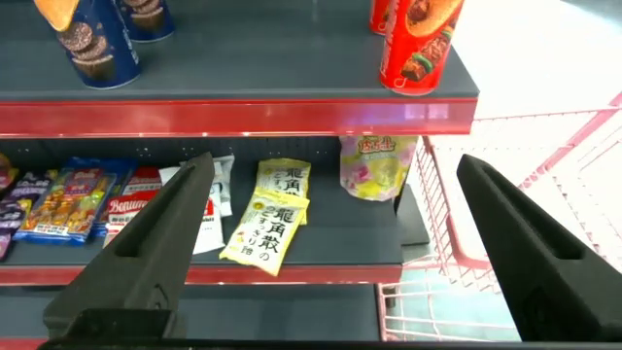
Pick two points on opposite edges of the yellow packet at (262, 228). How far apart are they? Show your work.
Physical size ≈ 12.1 cm
Edge pixels: (241, 219), (290, 240)
Size in pixels = sqrt((290 - 241)^2 + (240 - 219)^2) = 53 px
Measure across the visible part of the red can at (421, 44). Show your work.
Physical size ≈ 6.0 cm
Edge pixels: (385, 37), (448, 50)
Size in pixels = sqrt((448 - 385)^2 + (50 - 37)^2) = 64 px
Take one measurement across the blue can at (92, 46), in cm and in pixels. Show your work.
Physical size ≈ 6.2 cm
Edge pixels: (69, 57), (126, 32)
Size in pixels = sqrt((126 - 69)^2 + (57 - 32)^2) = 62 px
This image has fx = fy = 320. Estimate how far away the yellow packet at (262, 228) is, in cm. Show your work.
Depth = focal length * physical size / size in pixels = 320 * 12.1 / 53 = 73.1 cm
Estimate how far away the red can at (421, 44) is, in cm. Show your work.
Depth = focal length * physical size / size in pixels = 320 * 6.0 / 64 = 30.0 cm
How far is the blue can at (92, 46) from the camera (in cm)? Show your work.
Depth = focal length * physical size / size in pixels = 320 * 6.2 / 62 = 32.0 cm
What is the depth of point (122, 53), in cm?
34.3
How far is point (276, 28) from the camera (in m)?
0.46
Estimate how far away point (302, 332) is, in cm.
94.4
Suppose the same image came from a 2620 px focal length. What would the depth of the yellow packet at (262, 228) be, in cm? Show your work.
Depth = focal length * physical size / size in pixels = 2620 * 12.1 / 53 = 598.2 cm
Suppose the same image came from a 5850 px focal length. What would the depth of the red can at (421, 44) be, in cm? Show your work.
Depth = focal length * physical size / size in pixels = 5850 * 6.0 / 64 = 548.4 cm
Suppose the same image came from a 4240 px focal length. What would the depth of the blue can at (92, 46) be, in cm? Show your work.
Depth = focal length * physical size / size in pixels = 4240 * 6.2 / 62 = 424.0 cm
